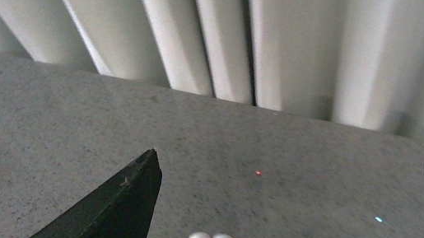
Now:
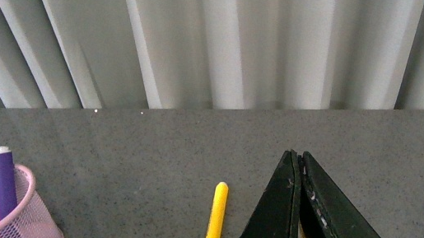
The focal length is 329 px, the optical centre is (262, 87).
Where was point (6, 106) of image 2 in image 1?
[173, 87]
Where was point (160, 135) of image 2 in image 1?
[368, 180]
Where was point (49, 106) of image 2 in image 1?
[219, 97]
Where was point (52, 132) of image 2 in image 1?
[226, 139]
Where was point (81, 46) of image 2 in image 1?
[281, 39]
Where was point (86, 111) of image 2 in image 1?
[263, 114]
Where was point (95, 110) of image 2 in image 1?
[273, 114]
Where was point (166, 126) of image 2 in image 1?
[374, 165]
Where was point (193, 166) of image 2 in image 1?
out of view
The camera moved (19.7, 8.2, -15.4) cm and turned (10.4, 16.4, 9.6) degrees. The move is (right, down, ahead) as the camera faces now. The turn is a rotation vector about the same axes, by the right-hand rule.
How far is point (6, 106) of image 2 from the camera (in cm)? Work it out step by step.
Match in image 1: (173, 87)
Lens distortion: small
Corrected for the turn = (173, 87) rotated by (-10.4, -16.4, -9.6) degrees = (64, 178)
Parallax in y = 178 − 106 = 72 px
Pixels from centre = 178 − 87 = 91 px
Depth = (focal length × move down − pixels from centre × move ahead) ÷ parallax = (329 × 8.2 − 91 × (-15.4)) ÷ 72 = (2697.8 − (-1401.4)) ÷ 72 = 4099.2 ÷ 72 = 56.9 cm
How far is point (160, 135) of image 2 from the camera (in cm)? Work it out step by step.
Match in image 1: (368, 180)
Lens distortion: small
Corrected for the turn = (368, 180) rotated by (-10.4, -16.4, -9.6) degrees = (293, 229)
Parallax in x = 293 − 160 = 133 px
Pixels from centre = 293 − 262 = 31 px
Depth = (focal length × move right − pixels from centre × move ahead) ÷ parallax = (329 × 19.7 − 31 × (-15.4)) ÷ 133 = (6481.3 − (-477.4)) ÷ 133 = 6958.7 ÷ 133 = 52.3 cm
